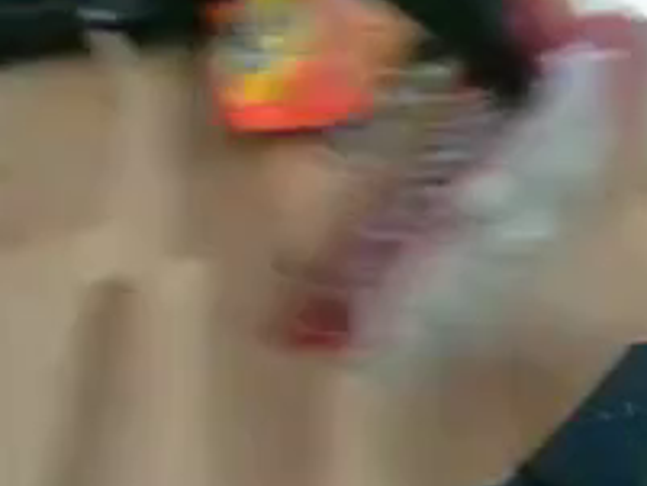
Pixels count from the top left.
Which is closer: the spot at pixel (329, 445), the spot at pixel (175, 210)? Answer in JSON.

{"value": "spot at pixel (329, 445)"}

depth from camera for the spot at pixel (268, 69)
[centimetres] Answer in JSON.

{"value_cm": 49.5}

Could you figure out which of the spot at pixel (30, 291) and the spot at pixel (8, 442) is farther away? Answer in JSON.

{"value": "spot at pixel (30, 291)"}

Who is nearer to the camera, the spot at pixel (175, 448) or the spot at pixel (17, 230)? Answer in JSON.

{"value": "spot at pixel (175, 448)"}

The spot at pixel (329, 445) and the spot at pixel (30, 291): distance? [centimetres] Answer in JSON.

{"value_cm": 16.4}

